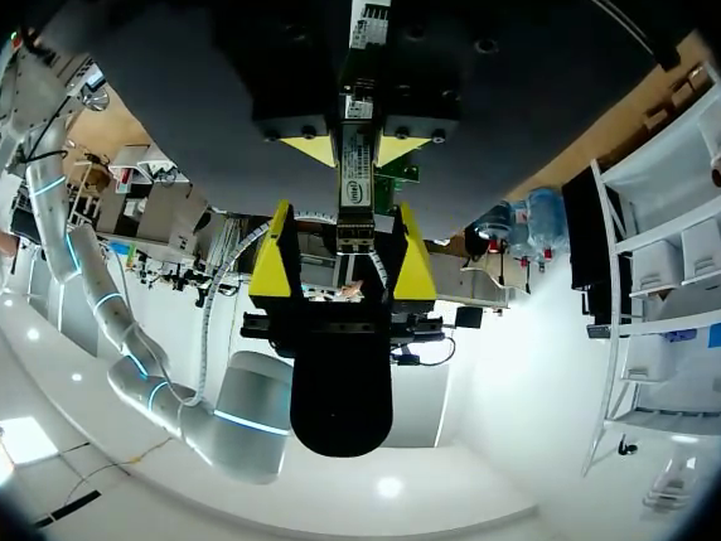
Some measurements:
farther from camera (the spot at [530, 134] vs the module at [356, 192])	the spot at [530, 134]
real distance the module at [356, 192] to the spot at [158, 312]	360 centimeters
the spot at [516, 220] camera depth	173 centimeters
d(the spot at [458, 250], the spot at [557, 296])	151 centimeters
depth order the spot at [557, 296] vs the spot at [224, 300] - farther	the spot at [224, 300]
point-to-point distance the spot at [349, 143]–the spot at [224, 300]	319 centimeters
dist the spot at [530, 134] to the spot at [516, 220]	175 centimeters
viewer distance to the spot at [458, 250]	318 centimeters
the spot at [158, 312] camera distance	260 centimeters
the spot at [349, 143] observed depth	10 centimeters
